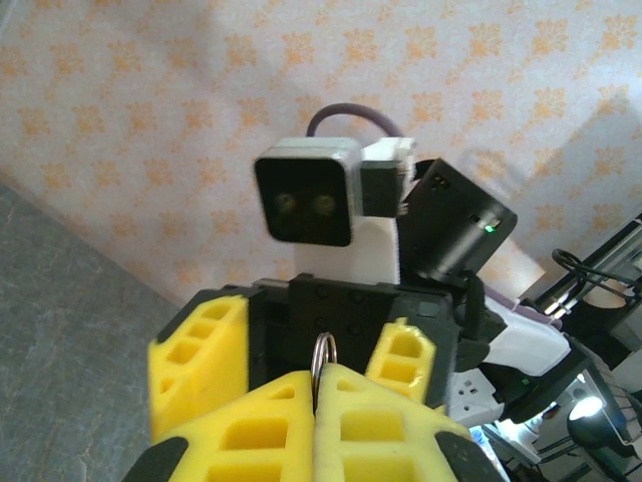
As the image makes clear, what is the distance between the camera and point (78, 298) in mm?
564

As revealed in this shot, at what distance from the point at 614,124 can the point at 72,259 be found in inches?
34.66

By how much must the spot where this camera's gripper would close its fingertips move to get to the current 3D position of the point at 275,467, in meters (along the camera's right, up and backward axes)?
(-0.007, 0.002, 0.037)

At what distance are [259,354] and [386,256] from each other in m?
0.07

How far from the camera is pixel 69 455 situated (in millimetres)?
401

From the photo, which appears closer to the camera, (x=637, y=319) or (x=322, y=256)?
(x=322, y=256)

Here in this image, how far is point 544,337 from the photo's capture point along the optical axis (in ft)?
1.27

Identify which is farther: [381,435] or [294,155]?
[294,155]

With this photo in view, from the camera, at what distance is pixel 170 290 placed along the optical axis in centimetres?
75.4

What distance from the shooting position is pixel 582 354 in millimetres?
421

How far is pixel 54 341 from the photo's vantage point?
1.600ft

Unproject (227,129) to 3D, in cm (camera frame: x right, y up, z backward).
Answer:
(-14.8, 18.8, -65.5)

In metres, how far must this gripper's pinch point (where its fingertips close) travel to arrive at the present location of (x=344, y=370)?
0.01

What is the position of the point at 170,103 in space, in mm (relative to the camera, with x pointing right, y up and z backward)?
(-241, 227, -647)

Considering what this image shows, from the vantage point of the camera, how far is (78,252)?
0.64 metres

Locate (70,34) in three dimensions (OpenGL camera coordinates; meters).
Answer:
(-0.389, 0.329, -0.620)

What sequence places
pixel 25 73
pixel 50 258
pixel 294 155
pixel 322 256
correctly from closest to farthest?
pixel 294 155
pixel 322 256
pixel 50 258
pixel 25 73

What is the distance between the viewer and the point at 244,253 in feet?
2.37

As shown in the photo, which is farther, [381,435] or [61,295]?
[61,295]

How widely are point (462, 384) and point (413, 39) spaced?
1.622ft

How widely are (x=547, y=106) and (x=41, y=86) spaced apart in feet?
2.70

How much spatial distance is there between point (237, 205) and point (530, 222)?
0.51 m

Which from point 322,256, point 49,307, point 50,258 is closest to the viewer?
point 322,256

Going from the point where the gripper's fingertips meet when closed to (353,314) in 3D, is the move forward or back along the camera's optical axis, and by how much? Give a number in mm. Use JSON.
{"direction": "forward", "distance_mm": 81}

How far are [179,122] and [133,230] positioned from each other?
21.7cm

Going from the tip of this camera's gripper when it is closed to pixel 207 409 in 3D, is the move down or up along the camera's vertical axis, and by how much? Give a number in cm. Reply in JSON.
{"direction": "down", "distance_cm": 2.5}

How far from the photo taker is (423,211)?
236 mm
